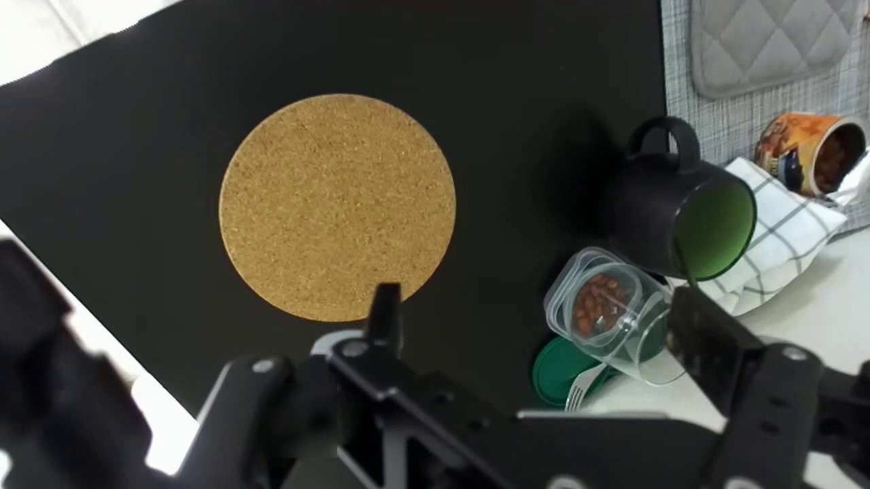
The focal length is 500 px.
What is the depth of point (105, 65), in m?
0.322
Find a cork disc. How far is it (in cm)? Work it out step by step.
Pixel: (340, 195)
Endpoints: (229, 256), (444, 157)
Span in the image = √((444 − 229)² + (256 − 157)²) = 237 px
Real span ≈ 18.3 cm
Distance = focal length × real span / span in the image = 500 × 18.3 / 237 = 38.6 cm
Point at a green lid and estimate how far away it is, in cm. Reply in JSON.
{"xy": [563, 362], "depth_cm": 52.6}
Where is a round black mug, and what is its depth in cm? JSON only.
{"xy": [677, 211], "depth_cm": 37.7}
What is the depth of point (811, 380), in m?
0.102
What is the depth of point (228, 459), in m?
0.082
